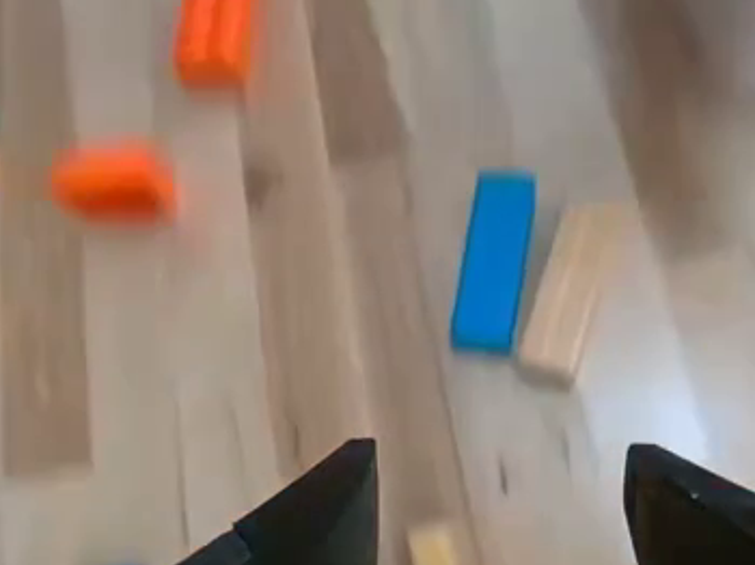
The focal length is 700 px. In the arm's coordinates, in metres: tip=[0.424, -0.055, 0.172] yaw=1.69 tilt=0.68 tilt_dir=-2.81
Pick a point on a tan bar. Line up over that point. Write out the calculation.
Tan bar: pixel (570, 290)
Spot straight below the gripper: (545, 529)
Error right in the image: about 0.015 m
Error up in the image: about 0.096 m
Image right, in the arm's axes = (cos(yaw), sin(yaw)) = (cos(1.69), sin(1.69)) = (-0.119, 0.993)
Image up, in the arm's axes = (-sin(yaw), cos(yaw)) = (-0.993, -0.119)
Move = error right * image right + error up * image up = 0.015 * (-0.119, 0.993) + 0.096 * (-0.993, -0.119) = (-0.097, 0.003) m
Goal = tip + move = (0.424, -0.055) + (-0.097, 0.003) = (0.327, -0.052) m
Length of the move = sqrt((-0.097)^2 + 0.003^2) = 0.097 m
Lined up before the move (within 0.02 m)? 0.097 >= 0.02, so no
